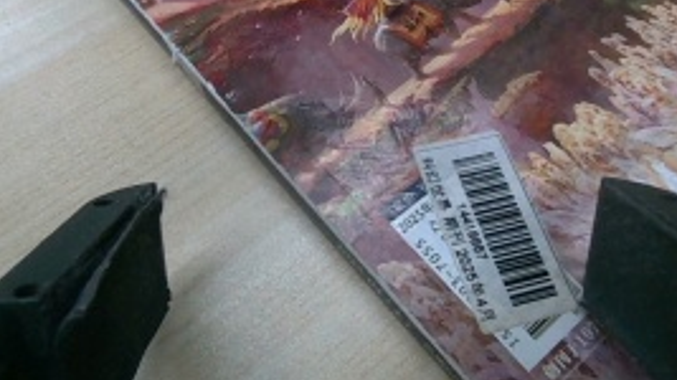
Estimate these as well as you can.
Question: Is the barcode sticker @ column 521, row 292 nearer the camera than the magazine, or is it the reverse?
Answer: the barcode sticker

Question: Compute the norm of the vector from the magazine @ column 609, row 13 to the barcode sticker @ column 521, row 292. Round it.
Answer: 8 cm

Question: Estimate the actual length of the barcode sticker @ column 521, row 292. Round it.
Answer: 4 cm

